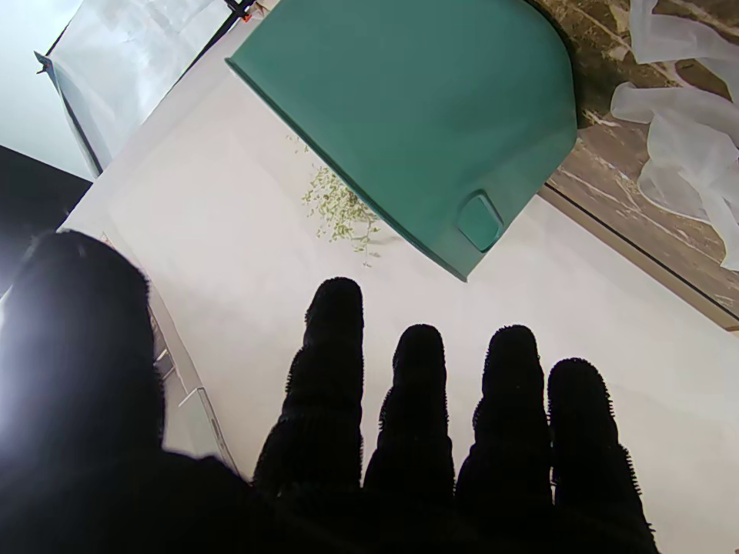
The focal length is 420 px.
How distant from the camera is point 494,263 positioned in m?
0.589

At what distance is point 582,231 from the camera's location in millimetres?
543

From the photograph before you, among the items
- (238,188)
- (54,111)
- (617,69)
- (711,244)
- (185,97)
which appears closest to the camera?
(617,69)

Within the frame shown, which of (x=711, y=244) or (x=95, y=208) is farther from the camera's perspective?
(x=95, y=208)

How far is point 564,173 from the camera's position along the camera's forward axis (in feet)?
1.382

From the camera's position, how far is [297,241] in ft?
2.492

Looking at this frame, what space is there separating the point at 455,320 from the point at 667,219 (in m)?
0.305

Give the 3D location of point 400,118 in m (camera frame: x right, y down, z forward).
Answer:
(0.018, -0.091, 0.244)

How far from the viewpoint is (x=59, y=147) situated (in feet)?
8.246

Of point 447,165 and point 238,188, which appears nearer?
point 447,165

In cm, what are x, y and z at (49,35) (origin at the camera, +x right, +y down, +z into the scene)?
(-153.0, -115.3, 206.3)

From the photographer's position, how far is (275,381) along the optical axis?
68.3cm

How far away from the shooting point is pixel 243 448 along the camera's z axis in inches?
26.23

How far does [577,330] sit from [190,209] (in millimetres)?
794

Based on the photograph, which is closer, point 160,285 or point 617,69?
point 617,69

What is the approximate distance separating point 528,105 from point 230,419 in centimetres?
64.7

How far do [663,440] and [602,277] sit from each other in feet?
0.639

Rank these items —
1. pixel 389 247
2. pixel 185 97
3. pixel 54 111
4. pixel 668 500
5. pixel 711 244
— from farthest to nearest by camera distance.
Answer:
1. pixel 54 111
2. pixel 185 97
3. pixel 389 247
4. pixel 668 500
5. pixel 711 244

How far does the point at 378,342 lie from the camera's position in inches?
24.63

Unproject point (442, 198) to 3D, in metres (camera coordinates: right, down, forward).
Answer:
(0.043, -0.046, 0.246)

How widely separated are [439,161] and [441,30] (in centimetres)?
8.1

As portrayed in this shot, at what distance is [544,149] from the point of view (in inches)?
11.11

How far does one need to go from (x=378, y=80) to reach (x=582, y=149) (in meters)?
0.191
